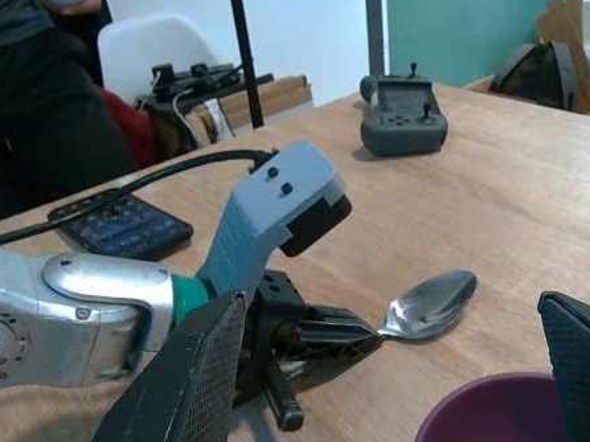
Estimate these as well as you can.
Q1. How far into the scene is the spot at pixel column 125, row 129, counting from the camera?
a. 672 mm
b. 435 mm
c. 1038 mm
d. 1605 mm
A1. c.

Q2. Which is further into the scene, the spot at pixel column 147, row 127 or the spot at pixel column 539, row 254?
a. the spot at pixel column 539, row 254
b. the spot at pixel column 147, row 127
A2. b.

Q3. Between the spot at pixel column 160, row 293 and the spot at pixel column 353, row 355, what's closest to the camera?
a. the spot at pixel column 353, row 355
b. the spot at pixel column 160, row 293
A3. b.

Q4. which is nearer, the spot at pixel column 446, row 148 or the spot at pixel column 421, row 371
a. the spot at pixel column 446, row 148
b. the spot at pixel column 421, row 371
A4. b.

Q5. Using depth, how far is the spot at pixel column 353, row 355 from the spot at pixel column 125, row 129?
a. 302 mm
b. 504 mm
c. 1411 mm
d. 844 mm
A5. d.

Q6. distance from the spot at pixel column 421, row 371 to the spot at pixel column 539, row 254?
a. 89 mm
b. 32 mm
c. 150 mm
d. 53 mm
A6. c.

